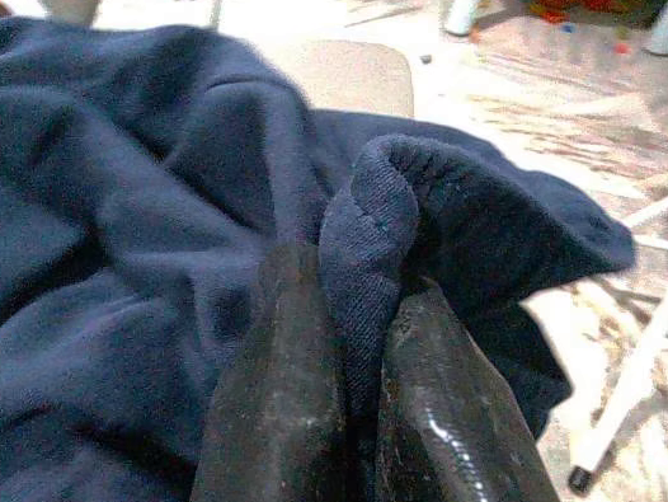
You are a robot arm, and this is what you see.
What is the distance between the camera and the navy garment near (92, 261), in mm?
119

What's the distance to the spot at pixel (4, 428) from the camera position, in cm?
7.9

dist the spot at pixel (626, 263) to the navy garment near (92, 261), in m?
0.116

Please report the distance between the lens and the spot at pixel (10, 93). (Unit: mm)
115

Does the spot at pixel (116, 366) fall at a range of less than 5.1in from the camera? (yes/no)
yes

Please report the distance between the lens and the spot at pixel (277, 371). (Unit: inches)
2.4

